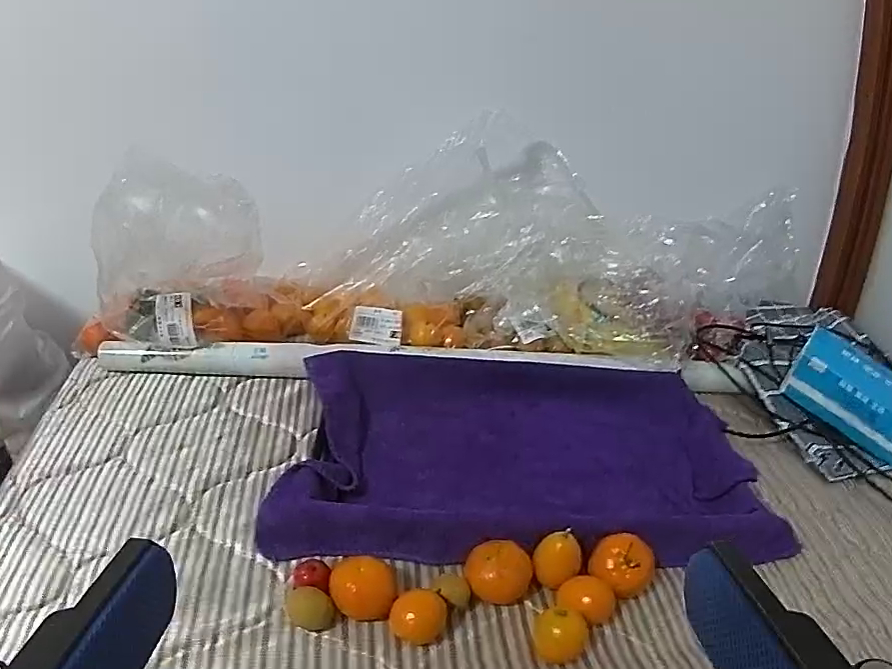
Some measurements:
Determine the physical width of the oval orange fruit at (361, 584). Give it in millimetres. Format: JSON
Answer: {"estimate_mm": 40}
